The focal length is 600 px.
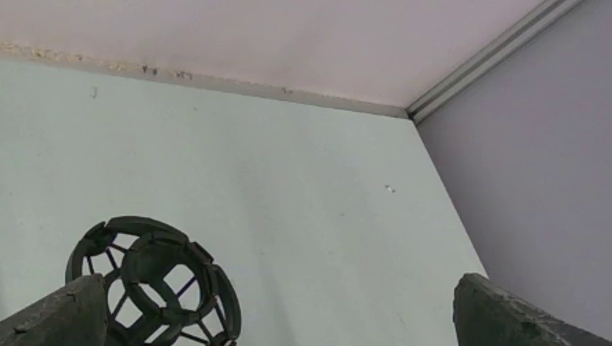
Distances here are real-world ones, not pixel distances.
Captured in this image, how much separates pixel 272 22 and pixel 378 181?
0.274m

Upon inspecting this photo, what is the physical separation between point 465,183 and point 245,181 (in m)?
0.469

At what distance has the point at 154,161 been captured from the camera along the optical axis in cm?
58.5

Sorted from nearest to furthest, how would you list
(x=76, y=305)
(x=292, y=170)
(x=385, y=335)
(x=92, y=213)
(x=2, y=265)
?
(x=76, y=305)
(x=2, y=265)
(x=92, y=213)
(x=385, y=335)
(x=292, y=170)

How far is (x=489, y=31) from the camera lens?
90.4 cm

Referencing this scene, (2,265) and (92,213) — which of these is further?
(92,213)

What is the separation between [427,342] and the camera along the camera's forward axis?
2.355ft

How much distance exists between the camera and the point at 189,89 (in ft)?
2.209

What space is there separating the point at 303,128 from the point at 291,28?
134 millimetres

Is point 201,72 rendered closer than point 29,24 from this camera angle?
No

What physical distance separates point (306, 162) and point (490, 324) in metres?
0.628

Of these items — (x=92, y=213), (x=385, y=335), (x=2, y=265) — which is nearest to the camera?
(x=2, y=265)

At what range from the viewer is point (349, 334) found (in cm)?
63.8

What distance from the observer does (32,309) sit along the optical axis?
0.368ft

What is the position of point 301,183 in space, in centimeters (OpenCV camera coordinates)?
(-0.7, 1.3, 71.8)

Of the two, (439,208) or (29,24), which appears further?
(439,208)

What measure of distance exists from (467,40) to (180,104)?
1.520ft

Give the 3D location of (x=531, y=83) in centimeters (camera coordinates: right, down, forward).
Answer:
(34.0, -13.4, 92.3)

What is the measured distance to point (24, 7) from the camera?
52.4 centimetres

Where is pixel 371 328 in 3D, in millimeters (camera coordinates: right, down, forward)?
(73, 176, 664)

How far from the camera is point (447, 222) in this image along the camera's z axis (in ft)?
2.963

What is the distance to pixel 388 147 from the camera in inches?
35.50

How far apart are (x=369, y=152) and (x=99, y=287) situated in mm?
733
